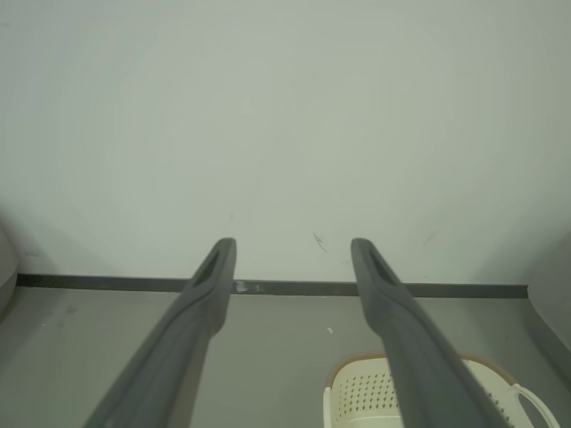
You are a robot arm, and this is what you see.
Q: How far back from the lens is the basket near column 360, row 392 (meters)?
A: around 0.476 m
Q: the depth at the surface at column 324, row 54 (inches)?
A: around 18.8 in
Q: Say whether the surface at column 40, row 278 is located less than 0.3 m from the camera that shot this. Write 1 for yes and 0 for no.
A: 0
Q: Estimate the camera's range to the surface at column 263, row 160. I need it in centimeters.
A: around 58.3 cm
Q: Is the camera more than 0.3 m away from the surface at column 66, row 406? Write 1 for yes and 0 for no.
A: 1
